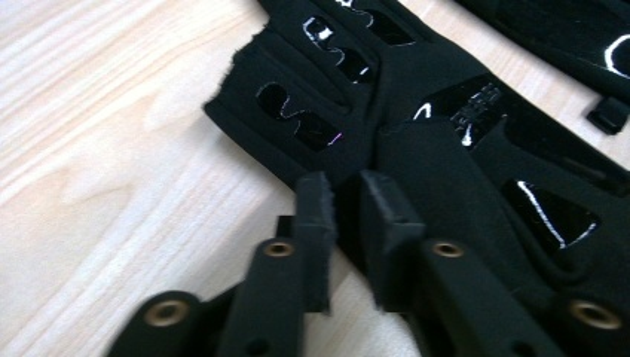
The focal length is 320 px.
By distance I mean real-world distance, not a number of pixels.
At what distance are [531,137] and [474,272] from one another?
0.080m

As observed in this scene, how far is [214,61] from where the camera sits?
13.4cm

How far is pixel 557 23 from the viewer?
147 millimetres

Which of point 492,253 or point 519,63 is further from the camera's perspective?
point 519,63

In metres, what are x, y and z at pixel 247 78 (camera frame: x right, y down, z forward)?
(-0.023, -0.034, 0.109)

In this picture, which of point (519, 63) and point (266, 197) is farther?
point (519, 63)

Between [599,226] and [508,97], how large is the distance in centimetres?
5.4

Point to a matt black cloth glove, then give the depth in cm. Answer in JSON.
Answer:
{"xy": [446, 140], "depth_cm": 11.1}

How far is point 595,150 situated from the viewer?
0.114m

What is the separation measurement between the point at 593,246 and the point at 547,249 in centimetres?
1.4

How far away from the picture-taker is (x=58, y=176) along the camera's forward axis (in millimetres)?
114

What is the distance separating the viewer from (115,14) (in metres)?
0.137

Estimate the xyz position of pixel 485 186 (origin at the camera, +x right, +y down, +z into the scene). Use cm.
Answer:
(5.4, 0.3, 10.2)

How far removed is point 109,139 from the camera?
0.120 metres

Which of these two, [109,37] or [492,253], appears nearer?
[492,253]

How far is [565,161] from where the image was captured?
0.111 metres

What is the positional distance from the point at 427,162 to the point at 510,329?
64mm

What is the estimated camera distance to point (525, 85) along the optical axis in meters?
0.145
